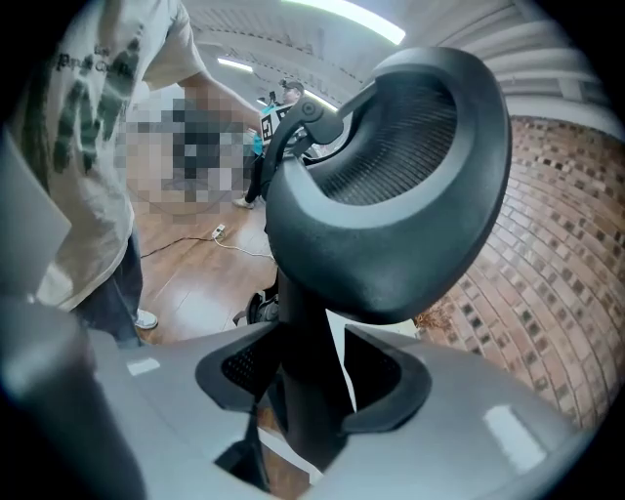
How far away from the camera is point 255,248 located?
1.521m

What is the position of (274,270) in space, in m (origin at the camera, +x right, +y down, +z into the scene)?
(-0.399, 0.193, 1.462)

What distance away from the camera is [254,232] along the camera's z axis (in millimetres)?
1691

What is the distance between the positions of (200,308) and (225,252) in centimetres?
58.3

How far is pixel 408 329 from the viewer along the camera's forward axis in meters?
0.533

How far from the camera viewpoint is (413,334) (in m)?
0.516

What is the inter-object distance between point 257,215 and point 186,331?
1.668 m

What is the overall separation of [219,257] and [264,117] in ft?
4.095

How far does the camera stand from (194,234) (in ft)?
3.822

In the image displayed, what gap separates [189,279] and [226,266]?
328 mm

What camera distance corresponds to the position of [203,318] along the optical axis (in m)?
0.784

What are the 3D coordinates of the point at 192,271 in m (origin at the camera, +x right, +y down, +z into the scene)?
(-0.931, 0.154, 0.942)

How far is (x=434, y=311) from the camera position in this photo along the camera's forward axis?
53.7cm

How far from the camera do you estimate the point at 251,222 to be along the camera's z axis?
181.0cm

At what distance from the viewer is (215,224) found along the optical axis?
55.73 inches

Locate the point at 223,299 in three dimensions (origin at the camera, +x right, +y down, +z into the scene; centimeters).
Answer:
(-67.0, 34.9, 96.0)
